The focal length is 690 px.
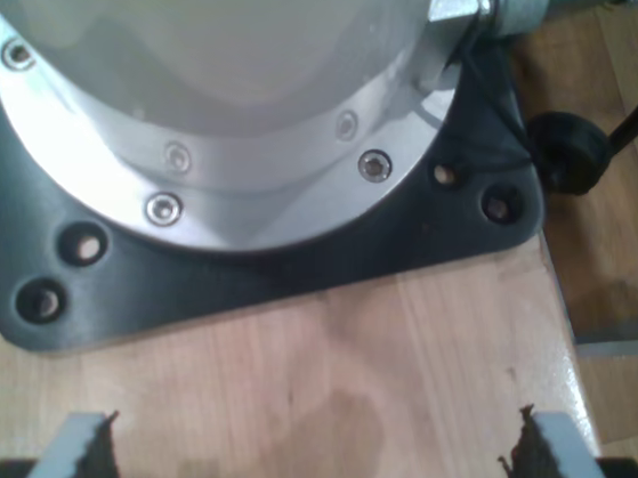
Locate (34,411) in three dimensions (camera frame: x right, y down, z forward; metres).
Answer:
(-0.073, 0.044, 0.181)

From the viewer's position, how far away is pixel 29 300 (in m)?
0.18

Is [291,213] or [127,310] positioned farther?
[127,310]

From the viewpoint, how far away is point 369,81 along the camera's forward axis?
0.322 feet

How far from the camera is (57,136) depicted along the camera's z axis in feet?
0.56

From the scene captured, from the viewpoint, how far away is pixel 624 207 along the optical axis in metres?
1.01

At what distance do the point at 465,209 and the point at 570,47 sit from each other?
3.061ft

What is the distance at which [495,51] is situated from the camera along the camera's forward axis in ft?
0.52

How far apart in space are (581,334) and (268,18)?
3.291 feet

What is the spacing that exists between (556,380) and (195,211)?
110mm

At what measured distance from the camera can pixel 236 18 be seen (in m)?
0.07

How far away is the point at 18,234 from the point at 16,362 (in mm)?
33

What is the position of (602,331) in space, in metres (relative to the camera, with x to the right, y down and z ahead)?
(0.405, 0.132, 0.993)

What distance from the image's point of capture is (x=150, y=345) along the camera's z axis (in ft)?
0.61

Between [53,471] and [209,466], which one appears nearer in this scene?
[53,471]

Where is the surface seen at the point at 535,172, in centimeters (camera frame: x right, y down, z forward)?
(6.2, -1.9, 19.8)

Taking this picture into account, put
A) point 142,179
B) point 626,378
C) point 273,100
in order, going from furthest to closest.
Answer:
1. point 626,378
2. point 142,179
3. point 273,100

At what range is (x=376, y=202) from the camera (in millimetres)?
172

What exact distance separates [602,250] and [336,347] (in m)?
0.91

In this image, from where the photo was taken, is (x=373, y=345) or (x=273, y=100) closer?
(x=273, y=100)

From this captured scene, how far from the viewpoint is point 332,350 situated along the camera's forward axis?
0.19m

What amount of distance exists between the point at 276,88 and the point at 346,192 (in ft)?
0.25

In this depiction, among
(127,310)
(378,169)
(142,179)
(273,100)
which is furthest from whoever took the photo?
(127,310)
